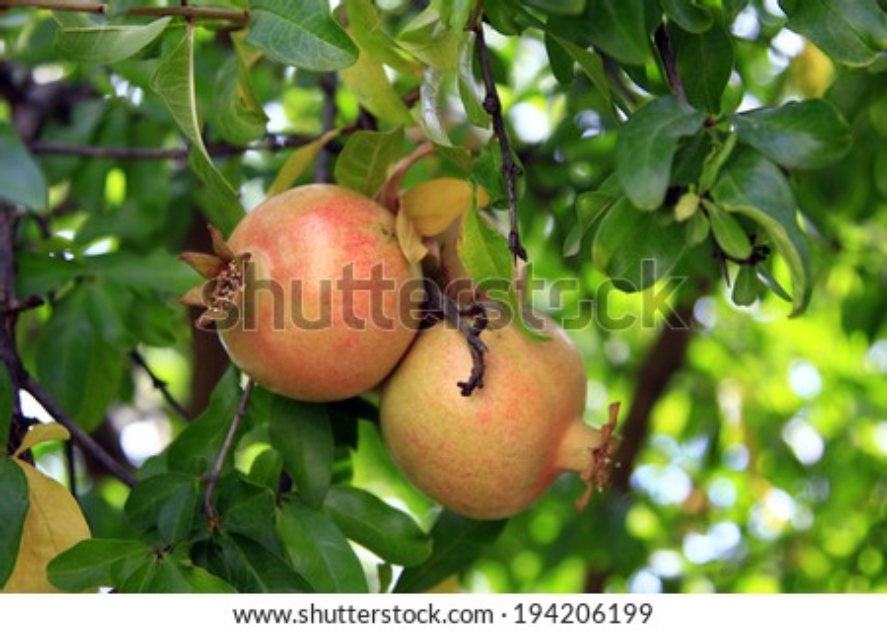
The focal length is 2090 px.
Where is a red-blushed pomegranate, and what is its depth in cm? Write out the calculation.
Pixel: (314, 294)
Endpoints: (249, 213), (383, 377)
Apparent size = sqrt((383 - 249)^2 + (377 - 213)^2) = 212 px
Actual size: about 7.9 cm
Distance from the camera = focal length * actual size / apparent size = 2090 * 7.9 / 212 = 77.9 cm
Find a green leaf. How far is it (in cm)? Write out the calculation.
Pixel: (190, 127)
Endpoints: (170, 52), (229, 231)
Apparent size = sqrt((229 - 170)^2 + (231 - 52)^2) = 188 px
Actual size: about 6.6 cm
Distance from the camera = focal length * actual size / apparent size = 2090 * 6.6 / 188 = 73.4 cm
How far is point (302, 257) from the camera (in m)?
0.78
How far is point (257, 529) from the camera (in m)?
0.80
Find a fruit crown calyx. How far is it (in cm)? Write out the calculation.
Pixel: (217, 281)
Endpoints: (207, 328), (219, 231)
Apparent size = sqrt((219 - 207)^2 + (328 - 231)^2) = 98 px
Actual size: about 3.6 cm
Distance from the camera = focal length * actual size / apparent size = 2090 * 3.6 / 98 = 76.8 cm
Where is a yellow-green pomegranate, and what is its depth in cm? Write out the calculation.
Pixel: (491, 421)
Endpoints: (381, 415), (608, 428)
Apparent size = sqrt((608 - 381)^2 + (428 - 415)^2) = 227 px
Actual size: about 8.7 cm
Distance from the camera = focal length * actual size / apparent size = 2090 * 8.7 / 227 = 80.1 cm
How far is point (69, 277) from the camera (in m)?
0.97
